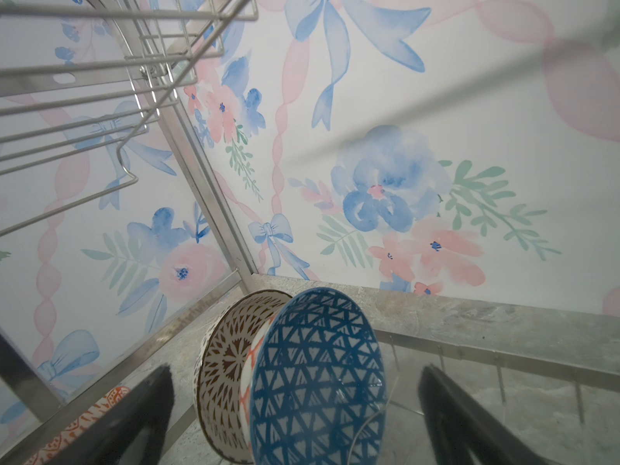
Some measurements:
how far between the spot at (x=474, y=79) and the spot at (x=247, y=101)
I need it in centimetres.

~32.8 cm

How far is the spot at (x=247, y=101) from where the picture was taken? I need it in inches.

That's 17.3 in.

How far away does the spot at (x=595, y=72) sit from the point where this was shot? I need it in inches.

The camera is 8.3 in from the spot at (x=595, y=72).

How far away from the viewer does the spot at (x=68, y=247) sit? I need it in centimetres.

It's roughly 42.2 cm from the lens.

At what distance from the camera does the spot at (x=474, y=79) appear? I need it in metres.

Around 0.253 m.

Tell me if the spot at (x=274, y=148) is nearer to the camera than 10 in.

No

